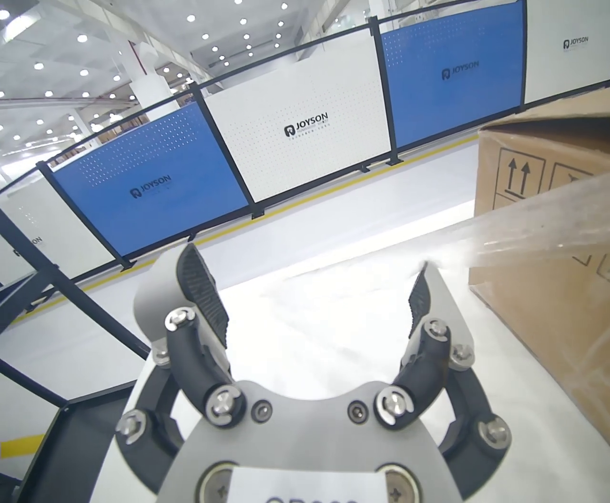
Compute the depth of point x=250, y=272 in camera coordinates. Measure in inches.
It's 61.7 in away.
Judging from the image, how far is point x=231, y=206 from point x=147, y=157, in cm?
Somewhere around 78.9 cm.
